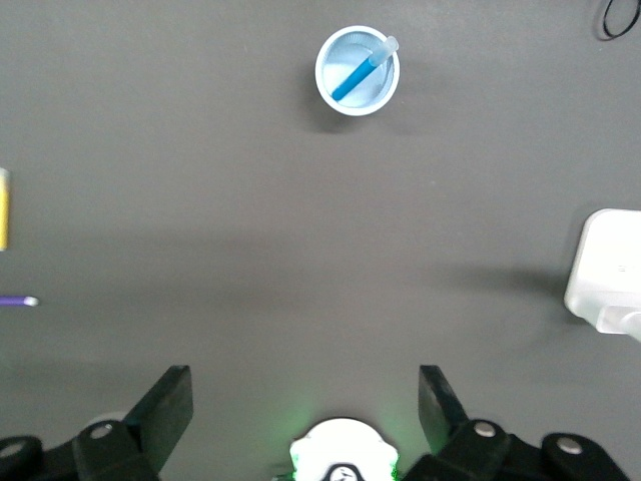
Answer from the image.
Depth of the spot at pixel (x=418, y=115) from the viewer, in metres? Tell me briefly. Around 0.520 meters.
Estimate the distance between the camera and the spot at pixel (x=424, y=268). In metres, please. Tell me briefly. Maybe 0.586 meters.
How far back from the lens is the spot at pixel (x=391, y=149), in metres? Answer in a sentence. It's about 0.535 meters away.
